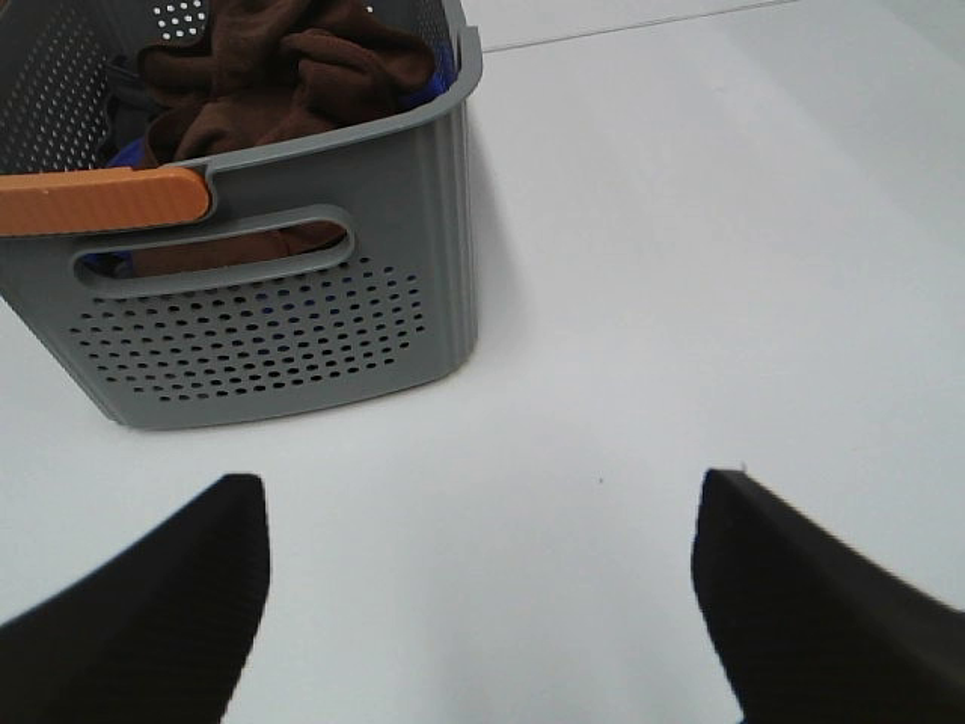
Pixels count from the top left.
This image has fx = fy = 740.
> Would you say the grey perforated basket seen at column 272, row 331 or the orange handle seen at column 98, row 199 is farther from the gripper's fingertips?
the grey perforated basket
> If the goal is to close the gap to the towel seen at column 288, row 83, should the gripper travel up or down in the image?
up
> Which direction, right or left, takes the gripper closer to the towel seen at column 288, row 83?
left
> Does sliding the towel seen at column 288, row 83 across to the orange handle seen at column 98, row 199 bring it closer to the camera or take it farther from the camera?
closer
